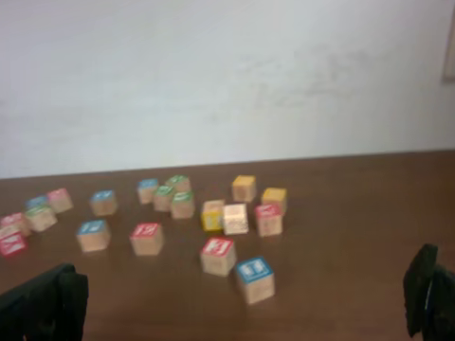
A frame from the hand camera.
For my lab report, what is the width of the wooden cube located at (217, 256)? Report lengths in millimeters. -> 42
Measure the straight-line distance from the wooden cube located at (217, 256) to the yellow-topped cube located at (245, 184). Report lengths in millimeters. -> 169
